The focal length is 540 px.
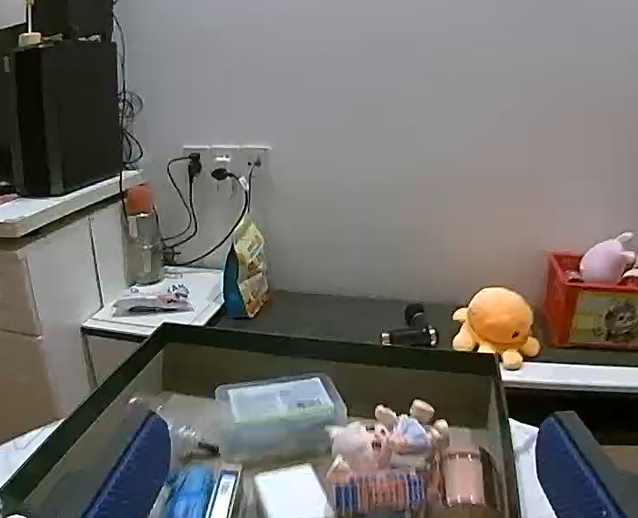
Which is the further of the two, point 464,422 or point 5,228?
point 5,228

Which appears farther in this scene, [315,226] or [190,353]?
[315,226]

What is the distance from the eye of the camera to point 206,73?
1.334 m

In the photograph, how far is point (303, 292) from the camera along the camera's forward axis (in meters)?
1.453

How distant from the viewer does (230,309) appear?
1.302 meters

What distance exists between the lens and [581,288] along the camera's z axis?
1.084 meters

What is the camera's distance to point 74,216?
45.80 inches

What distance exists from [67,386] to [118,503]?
1215mm

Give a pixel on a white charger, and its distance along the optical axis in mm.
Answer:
[295,500], 295 mm

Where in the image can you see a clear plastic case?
[282,403]

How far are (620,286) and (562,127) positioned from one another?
0.405 metres

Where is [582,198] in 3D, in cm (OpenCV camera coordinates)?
(65.1, -15.4, 122.6)

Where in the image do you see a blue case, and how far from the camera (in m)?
(186,504), 0.297 m

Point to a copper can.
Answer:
(462, 491)

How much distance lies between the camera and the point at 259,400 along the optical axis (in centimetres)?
37.9

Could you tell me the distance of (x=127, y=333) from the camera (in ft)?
3.794

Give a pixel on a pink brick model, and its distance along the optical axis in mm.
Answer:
(365, 446), 325 mm

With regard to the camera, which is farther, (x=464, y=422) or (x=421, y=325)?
(x=421, y=325)

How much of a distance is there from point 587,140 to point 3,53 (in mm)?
1576

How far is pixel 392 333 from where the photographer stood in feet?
3.785

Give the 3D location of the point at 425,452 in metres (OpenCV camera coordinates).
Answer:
(0.067, 0.122, 0.322)

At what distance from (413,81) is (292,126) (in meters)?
0.320
